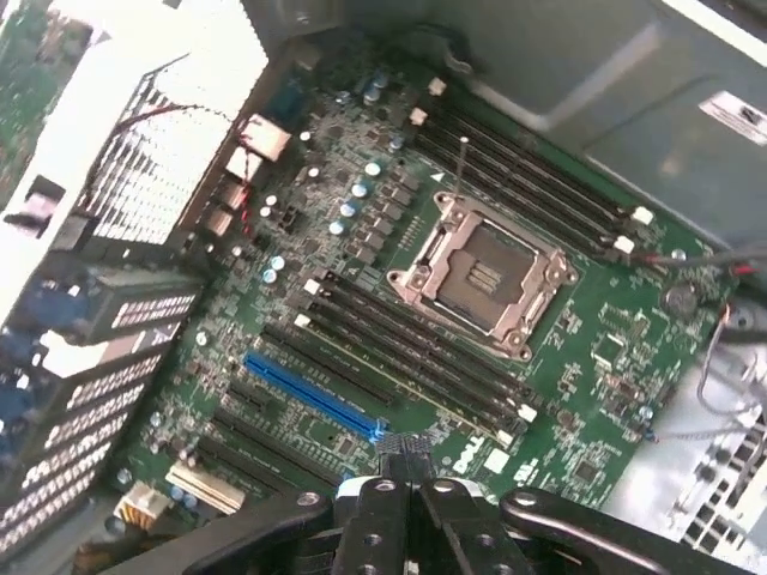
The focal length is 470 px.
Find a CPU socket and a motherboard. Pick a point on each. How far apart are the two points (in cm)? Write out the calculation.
CPU socket: pixel (483, 276), depth ≈ 29.3 cm
Motherboard: pixel (427, 274), depth ≈ 29.1 cm
Difference across the image ≈ 3.5 cm
Depth difference = 29.3 − 29.1 = 0.2 cm
Straight-line distance = √(difference across the image² + depth difference²) = √(3.5² + 0.2²) = 3.5 cm
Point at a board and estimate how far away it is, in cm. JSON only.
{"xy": [608, 359], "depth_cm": 29.9}
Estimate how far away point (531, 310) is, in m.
0.292
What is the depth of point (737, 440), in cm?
30.8
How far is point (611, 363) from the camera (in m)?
0.299
